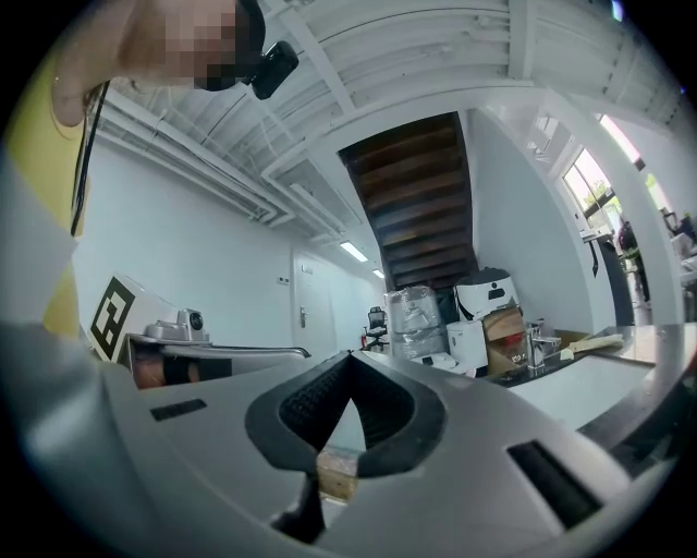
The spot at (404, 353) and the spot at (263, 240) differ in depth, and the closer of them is the spot at (404, 353).
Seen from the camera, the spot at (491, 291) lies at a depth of 1.2m.
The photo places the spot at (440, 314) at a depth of 1.5m.
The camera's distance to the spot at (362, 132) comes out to 1.2m.
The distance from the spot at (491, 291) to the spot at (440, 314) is 0.5m.
